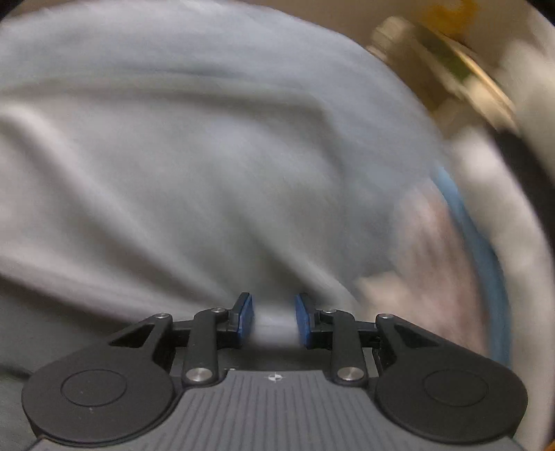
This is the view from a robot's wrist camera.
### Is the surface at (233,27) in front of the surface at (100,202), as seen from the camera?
No

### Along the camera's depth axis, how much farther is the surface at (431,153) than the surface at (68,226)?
8.2 inches

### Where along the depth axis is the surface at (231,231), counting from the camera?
6.0 inches

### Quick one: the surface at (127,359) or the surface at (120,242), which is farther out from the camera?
The surface at (120,242)

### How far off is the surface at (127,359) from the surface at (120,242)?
3.4 inches

